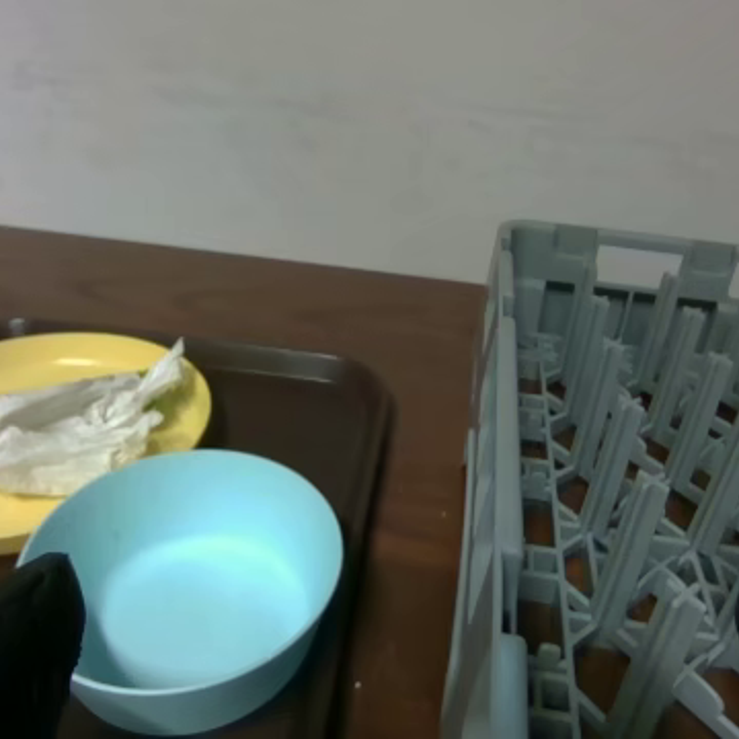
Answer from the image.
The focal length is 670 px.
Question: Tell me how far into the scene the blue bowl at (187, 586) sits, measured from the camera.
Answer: 28.8 centimetres

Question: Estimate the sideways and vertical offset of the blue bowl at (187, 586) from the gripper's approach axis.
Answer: left by 9.1 centimetres; down by 13.5 centimetres

